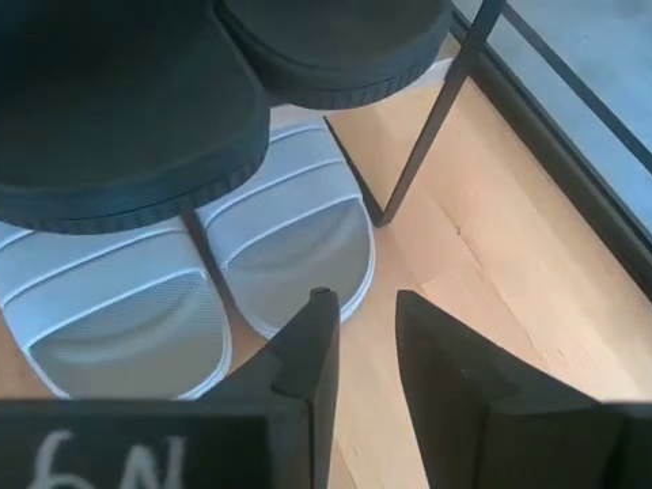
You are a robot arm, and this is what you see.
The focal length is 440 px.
Question: Along the camera's depth axis, how much farther is the point at (391, 41) than the point at (280, 372)?
1) 6.3 cm
2) 8.8 cm
Answer: 1)

Question: How distant is the point at (518, 345) from the point at (605, 276)?
1) 4.3 cm
2) 9.1 cm
3) 2.1 cm
Answer: 2)

Question: Let me know the depth of the point at (94, 215).
1) 14.3 cm
2) 32.4 cm
3) 21.5 cm
4) 9.5 cm
Answer: 4)

